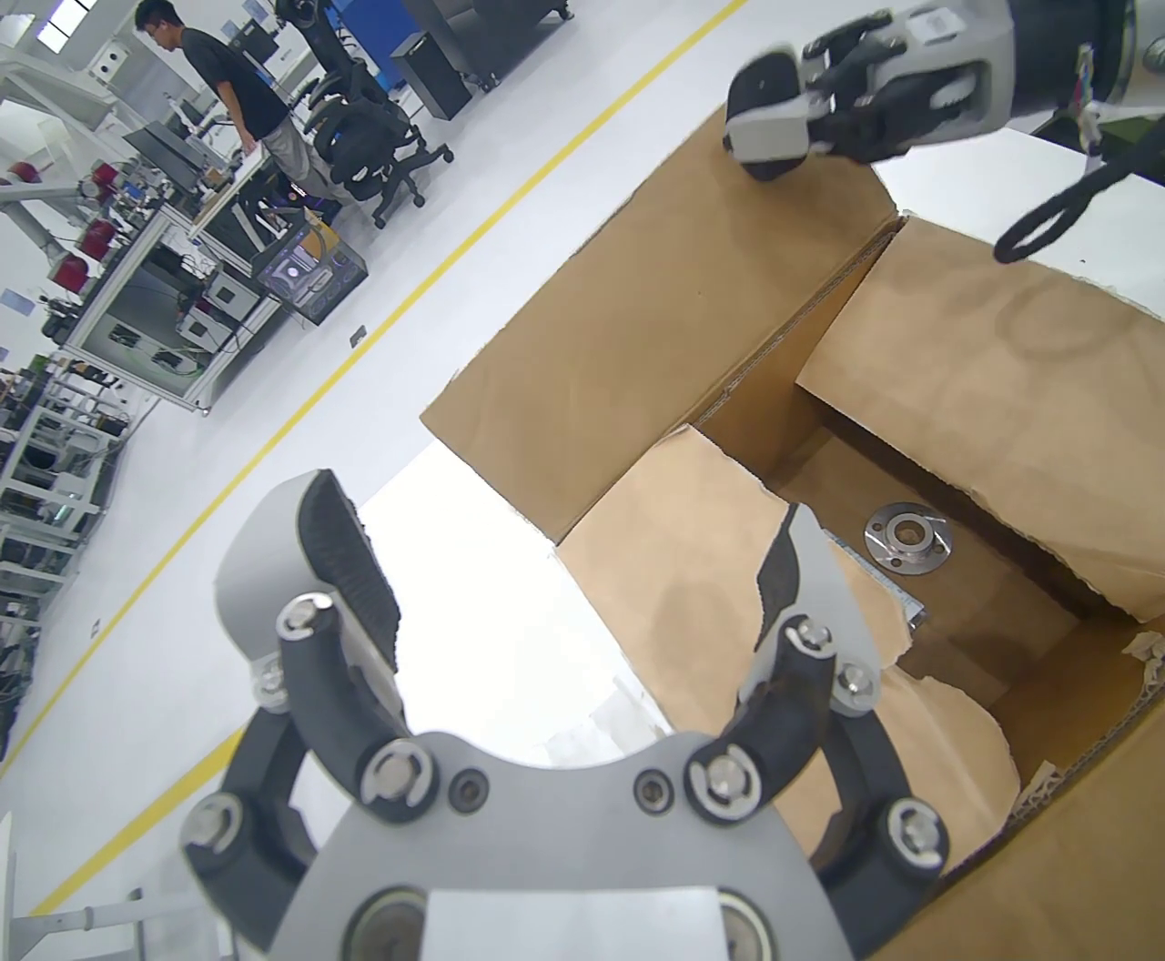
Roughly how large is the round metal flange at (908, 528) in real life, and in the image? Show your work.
Real size ≈ 5.5 cm
Opposite edges: (908, 502), (908, 576)
Apparent size = 576 - 502 = 74 px
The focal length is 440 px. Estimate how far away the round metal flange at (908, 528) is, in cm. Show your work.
Distance = focal length × real size / apparent size = 440 × 5.5 / 74 = 32.7 cm
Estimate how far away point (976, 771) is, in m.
0.152
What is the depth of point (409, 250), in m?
2.337
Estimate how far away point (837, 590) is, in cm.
9.3
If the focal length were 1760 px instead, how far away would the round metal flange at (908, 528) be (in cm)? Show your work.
Distance = focal length × real size / apparent size = 1760 × 5.5 / 74 = 130.8 cm
